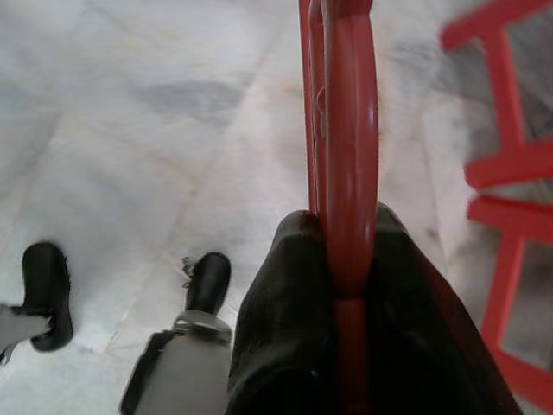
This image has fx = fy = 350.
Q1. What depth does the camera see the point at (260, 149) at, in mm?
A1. 658 mm

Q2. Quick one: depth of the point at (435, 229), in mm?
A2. 716 mm

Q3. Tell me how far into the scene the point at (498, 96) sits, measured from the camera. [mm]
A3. 637 mm

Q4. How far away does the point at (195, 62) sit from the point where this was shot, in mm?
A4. 641 mm

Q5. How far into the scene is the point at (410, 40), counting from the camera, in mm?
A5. 682 mm

